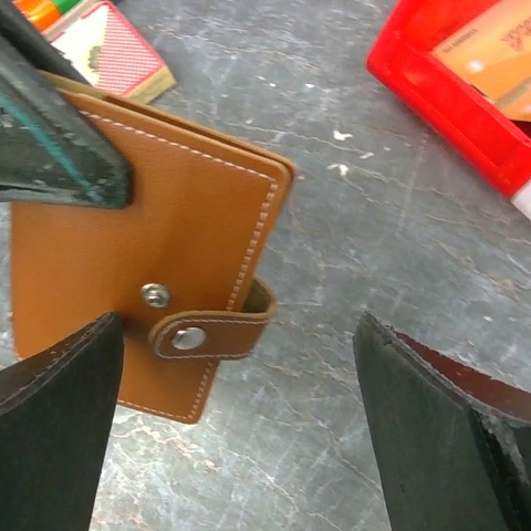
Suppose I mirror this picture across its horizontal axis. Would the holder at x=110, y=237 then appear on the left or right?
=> left
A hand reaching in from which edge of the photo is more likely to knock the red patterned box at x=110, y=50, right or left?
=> left
